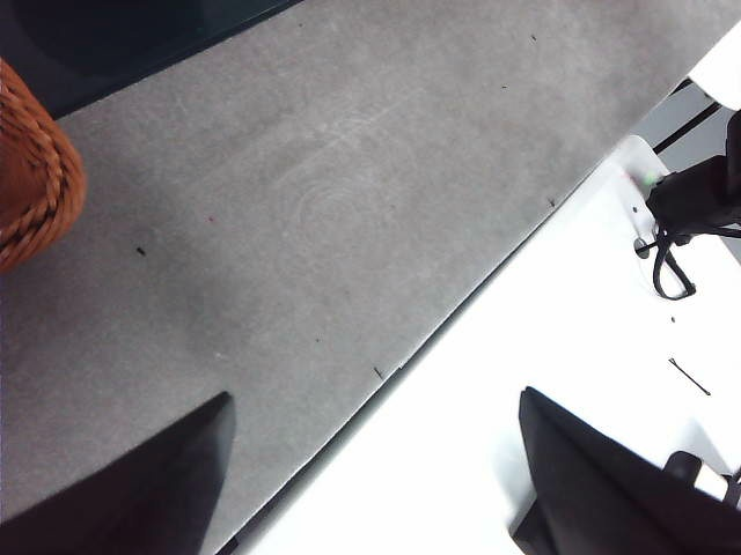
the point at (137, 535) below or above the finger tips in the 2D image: below
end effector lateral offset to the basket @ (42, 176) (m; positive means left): 0.146
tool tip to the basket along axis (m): 0.123
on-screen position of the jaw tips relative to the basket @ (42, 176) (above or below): below
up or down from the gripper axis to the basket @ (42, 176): up
